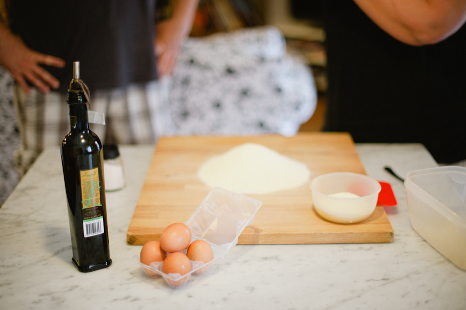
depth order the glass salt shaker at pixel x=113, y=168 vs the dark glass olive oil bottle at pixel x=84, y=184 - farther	The glass salt shaker
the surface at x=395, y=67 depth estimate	112 cm
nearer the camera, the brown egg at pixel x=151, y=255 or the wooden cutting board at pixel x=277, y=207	The brown egg
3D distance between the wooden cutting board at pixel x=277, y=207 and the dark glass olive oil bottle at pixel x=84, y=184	34 cm
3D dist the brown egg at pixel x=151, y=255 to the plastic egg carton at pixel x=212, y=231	13 cm
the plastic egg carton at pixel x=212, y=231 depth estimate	81 cm
